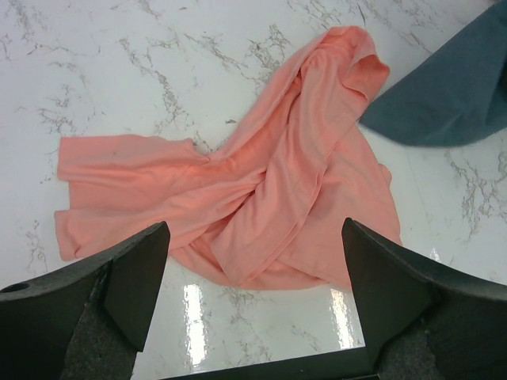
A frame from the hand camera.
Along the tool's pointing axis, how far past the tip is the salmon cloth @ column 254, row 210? approx. 135 millimeters
